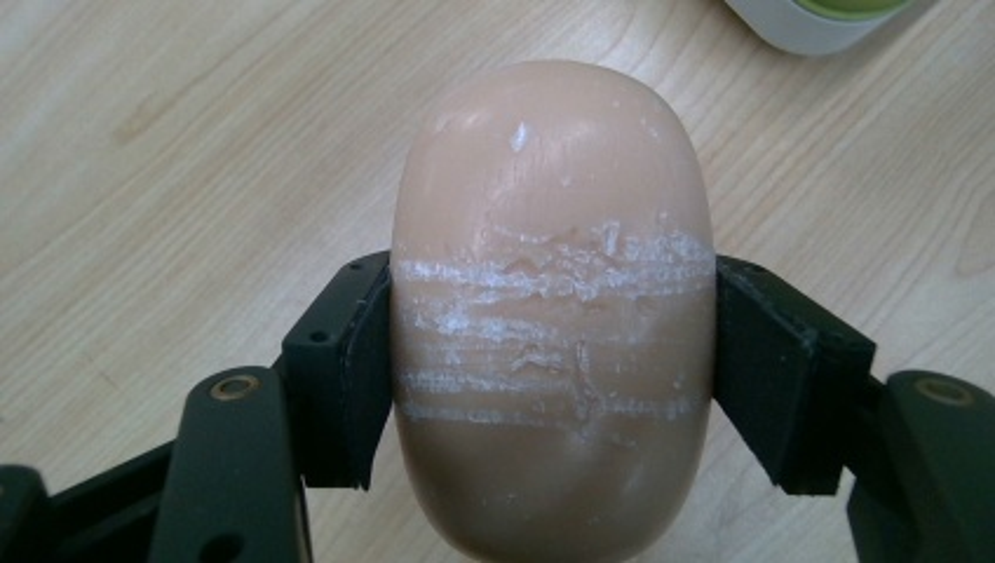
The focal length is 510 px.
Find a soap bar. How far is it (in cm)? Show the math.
Position in the image: (554, 254)
Edges: (393, 310), (714, 310)
Apparent size = 714 − 393 = 321 px
True size ≈ 5.3 cm
Depth = focal length × true size / apparent size = 510 × 5.3 / 321 = 8.4 cm
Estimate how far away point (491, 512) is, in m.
0.079
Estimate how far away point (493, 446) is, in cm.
7.8
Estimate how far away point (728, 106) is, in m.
0.163
